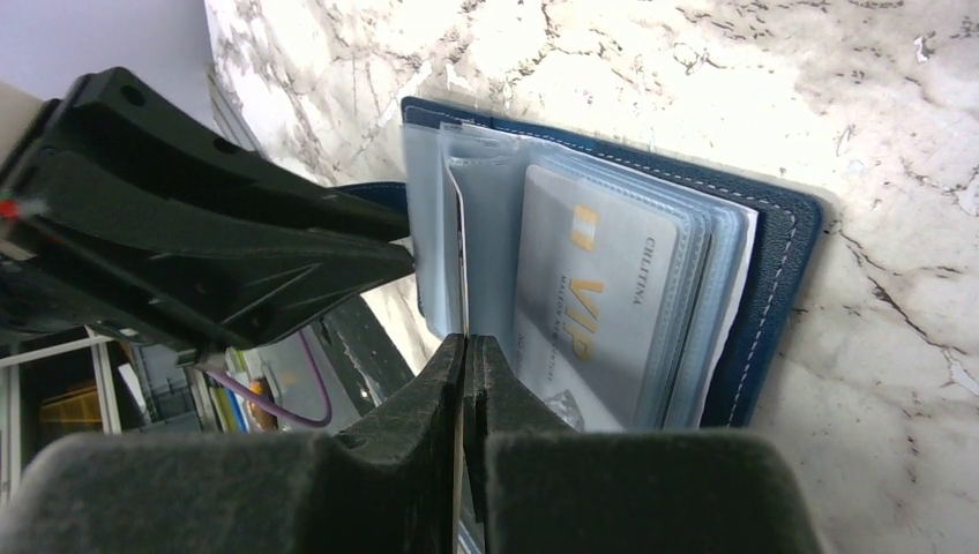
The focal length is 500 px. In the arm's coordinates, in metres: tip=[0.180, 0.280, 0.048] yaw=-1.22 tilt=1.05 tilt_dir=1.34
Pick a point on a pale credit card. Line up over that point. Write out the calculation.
Pale credit card: pixel (596, 237)
Spot straight below the gripper: (536, 320)
Offset right in the image ≈ 0.024 m
Offset up in the image ≈ 0.035 m
Image right, in the arm's axes = (cos(yaw), sin(yaw)) = (cos(-1.22), sin(-1.22)) = (0.344, -0.939)
Image up, in the arm's axes = (-sin(yaw), cos(yaw)) = (0.939, 0.344)
Move = offset right × image right + offset up × image up = 0.024 × (0.344, -0.939) + 0.035 × (0.939, 0.344) = (0.041, -0.010) m
Goal = tip + move = (0.180, 0.280) + (0.041, -0.010) = (0.221, 0.270) m
Length of the move = √(0.041² + (-0.010)²) = 0.042 m
Lined up before moving (within 0.02 m)? 0.042 ≥ 0.02, so no
